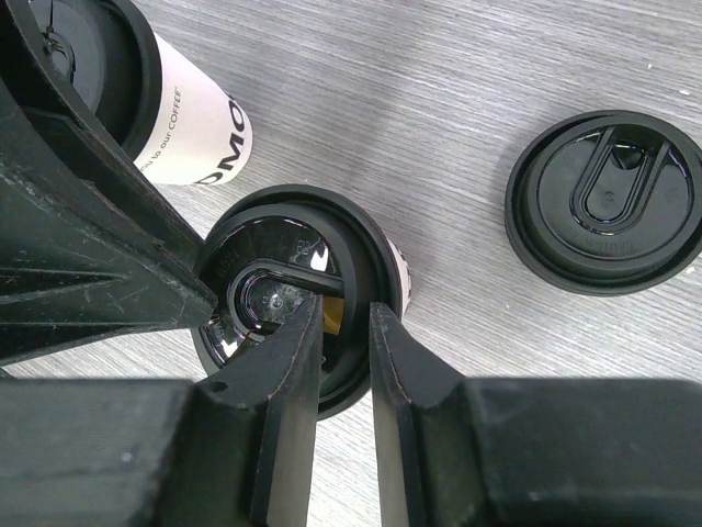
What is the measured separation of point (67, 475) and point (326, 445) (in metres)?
0.27

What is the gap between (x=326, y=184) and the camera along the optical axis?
0.27 meters

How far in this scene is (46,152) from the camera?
3.64 inches

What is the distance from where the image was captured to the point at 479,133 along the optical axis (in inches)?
9.71

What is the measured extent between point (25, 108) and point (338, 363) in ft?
0.37

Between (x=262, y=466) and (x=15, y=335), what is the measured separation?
10.0cm

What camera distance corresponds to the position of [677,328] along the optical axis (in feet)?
0.72

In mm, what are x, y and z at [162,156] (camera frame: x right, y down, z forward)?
(-93, -52, 210)

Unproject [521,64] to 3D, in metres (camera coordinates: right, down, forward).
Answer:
(0.095, -0.112, 0.239)

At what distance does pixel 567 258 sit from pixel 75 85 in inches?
8.82

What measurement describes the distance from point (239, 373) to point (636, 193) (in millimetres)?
189

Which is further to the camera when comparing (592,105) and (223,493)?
(592,105)

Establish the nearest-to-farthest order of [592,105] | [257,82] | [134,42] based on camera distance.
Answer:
[134,42] < [592,105] < [257,82]

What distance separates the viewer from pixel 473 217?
24.9 centimetres

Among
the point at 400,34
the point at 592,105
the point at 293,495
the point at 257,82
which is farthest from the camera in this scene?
the point at 257,82

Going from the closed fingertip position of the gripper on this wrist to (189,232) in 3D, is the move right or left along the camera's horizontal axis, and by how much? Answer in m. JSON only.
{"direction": "left", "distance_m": 0.058}

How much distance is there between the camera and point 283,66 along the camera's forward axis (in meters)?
0.28

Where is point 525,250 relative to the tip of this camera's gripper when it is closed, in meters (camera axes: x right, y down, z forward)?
(0.087, -0.024, 0.059)

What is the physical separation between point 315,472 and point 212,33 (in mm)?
306

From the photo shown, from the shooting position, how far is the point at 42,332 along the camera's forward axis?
0.12 metres

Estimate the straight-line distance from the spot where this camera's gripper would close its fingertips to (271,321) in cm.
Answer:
2.8

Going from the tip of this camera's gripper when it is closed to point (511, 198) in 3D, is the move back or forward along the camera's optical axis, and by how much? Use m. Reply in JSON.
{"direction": "forward", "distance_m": 0.065}

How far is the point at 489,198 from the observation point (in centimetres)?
24.6

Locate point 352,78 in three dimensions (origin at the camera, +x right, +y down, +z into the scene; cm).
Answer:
(0.0, -11.5, 26.8)

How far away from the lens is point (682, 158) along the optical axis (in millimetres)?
181

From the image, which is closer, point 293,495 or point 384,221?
point 293,495

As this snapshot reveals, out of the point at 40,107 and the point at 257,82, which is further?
the point at 257,82
